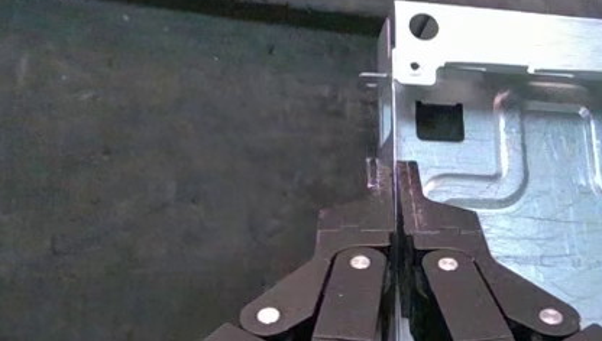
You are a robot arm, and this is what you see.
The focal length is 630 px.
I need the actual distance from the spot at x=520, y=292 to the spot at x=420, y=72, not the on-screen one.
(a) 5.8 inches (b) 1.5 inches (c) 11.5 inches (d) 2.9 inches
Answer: (d)
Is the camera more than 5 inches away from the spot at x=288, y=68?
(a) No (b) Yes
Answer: (b)
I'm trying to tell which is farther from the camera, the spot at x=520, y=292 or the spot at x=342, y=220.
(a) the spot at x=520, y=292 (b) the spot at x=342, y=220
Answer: (b)
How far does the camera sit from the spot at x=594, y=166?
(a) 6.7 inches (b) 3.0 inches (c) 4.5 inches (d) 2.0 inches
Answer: (a)
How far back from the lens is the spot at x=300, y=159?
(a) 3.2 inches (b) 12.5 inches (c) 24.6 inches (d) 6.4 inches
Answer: (d)
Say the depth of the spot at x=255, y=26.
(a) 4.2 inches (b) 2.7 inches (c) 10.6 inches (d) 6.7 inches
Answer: (d)
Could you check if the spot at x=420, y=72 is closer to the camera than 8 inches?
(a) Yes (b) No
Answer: (a)
